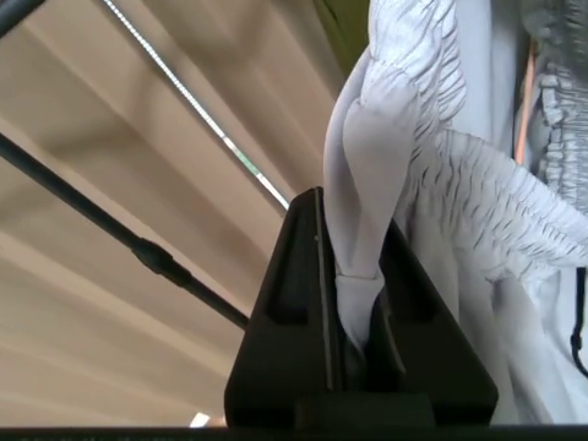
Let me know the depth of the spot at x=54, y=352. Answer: 94.3 cm
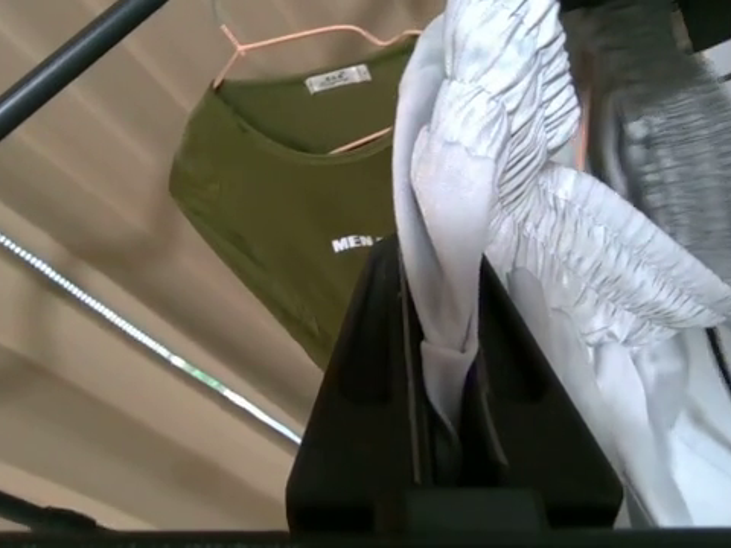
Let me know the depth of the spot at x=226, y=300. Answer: 81.3 cm
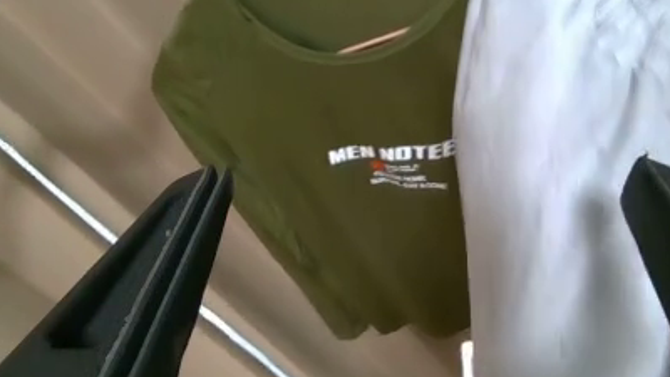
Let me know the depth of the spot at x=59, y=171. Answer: 69.8 cm
